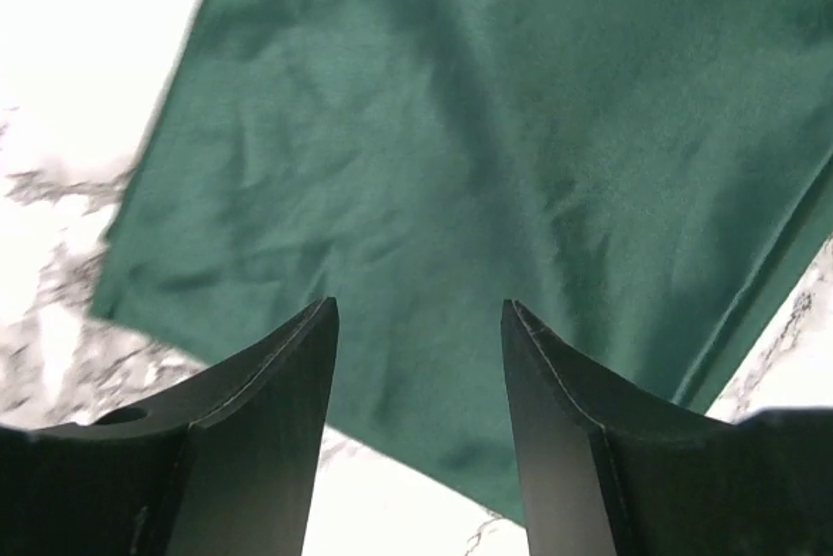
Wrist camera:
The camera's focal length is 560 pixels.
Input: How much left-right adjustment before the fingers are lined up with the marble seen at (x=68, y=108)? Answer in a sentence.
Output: Lining my fingers up with the marble seen at (x=68, y=108) takes a sideways move of 6in left.
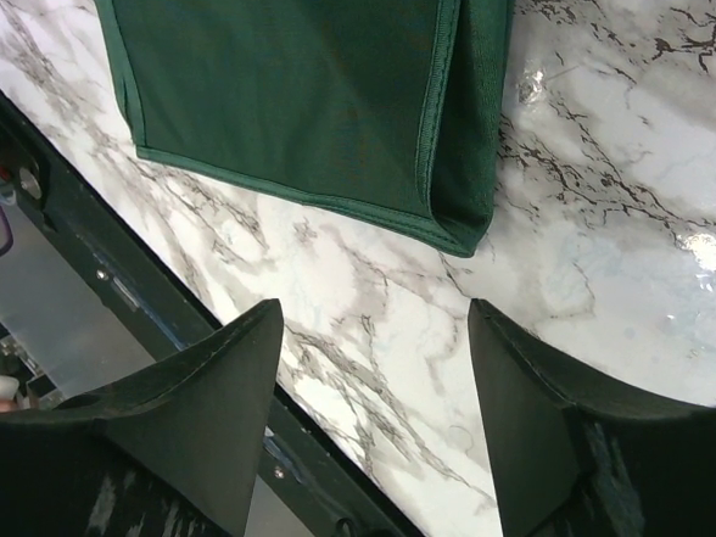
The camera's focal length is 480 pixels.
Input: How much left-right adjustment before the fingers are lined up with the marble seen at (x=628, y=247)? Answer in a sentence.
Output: Lining my fingers up with the marble seen at (x=628, y=247) takes a sideways move of 4in right.
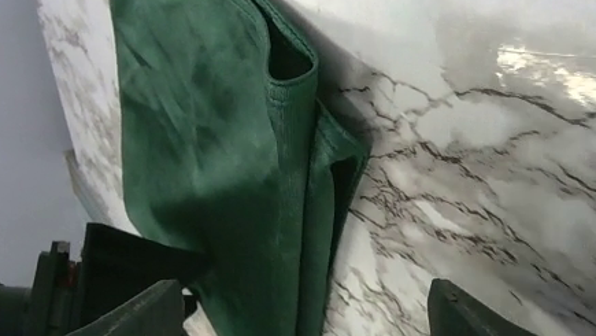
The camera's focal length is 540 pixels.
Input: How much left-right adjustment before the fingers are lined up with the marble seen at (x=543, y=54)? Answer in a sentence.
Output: Lining my fingers up with the marble seen at (x=543, y=54) takes a sideways move of 2in right.
